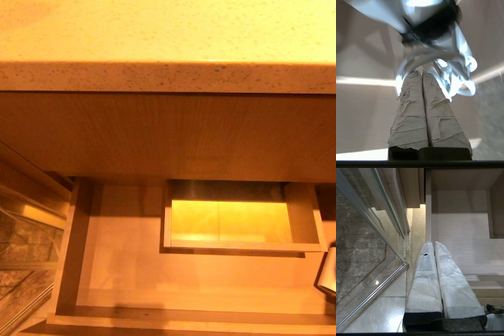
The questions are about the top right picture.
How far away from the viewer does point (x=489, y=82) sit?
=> ~0.323 metres
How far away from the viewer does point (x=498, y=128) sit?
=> ~0.297 metres
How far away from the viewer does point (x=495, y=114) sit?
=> ~0.306 metres
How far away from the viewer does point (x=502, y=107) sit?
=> ~0.294 metres
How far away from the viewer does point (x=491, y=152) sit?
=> ~0.306 metres
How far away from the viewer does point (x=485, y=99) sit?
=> ~0.328 metres
